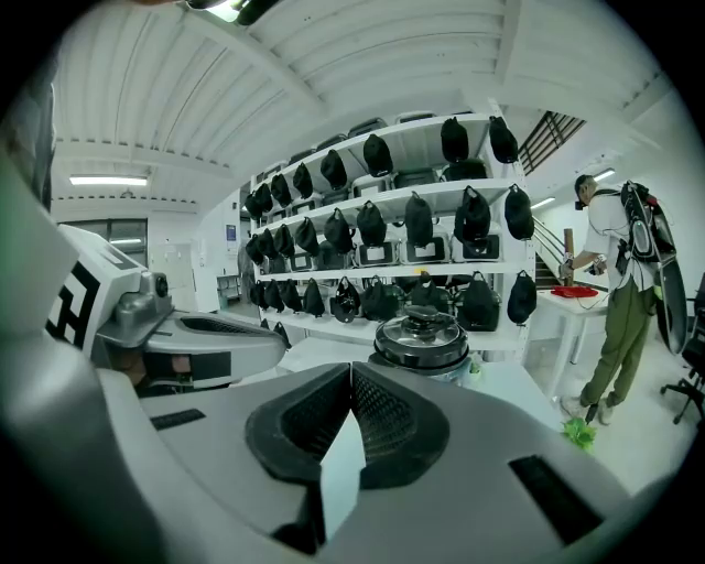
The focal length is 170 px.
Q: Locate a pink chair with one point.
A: This photo doesn't show any pink chair.
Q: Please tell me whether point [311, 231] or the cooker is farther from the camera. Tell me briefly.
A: That would be point [311, 231].
